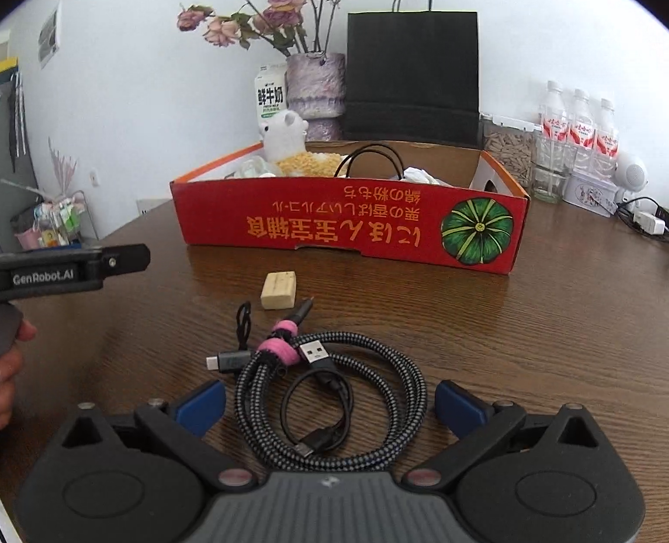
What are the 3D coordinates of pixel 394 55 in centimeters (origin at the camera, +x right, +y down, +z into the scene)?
(11.1, -40.6, 49.3)

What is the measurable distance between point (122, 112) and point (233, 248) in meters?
1.155

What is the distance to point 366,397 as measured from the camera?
151 mm

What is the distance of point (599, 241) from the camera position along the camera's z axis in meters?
0.323

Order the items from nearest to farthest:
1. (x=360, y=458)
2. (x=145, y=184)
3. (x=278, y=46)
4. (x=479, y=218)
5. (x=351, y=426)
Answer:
1. (x=360, y=458)
2. (x=351, y=426)
3. (x=479, y=218)
4. (x=278, y=46)
5. (x=145, y=184)

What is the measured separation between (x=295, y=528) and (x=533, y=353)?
187 mm

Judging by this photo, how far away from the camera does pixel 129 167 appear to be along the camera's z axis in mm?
1083

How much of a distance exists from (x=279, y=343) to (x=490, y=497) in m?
0.124

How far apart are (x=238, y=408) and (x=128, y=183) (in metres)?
1.388

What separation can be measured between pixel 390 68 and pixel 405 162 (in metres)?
0.236

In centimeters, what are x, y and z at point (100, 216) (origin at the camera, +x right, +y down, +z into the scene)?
(-122.4, -32.8, 135.2)

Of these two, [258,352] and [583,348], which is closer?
[258,352]

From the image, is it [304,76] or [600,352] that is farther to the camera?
[304,76]

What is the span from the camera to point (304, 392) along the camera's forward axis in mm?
154

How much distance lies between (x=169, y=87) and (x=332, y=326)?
1.043 meters

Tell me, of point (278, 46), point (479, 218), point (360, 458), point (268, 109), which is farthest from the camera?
point (268, 109)

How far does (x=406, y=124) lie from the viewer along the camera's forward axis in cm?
54.8

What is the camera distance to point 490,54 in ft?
1.610

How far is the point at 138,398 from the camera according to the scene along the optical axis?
151 millimetres

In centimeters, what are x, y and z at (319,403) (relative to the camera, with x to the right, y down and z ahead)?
(-0.7, 6.5, 14.9)

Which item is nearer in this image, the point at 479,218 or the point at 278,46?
the point at 479,218

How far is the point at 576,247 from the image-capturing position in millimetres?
302

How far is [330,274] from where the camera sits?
0.256m
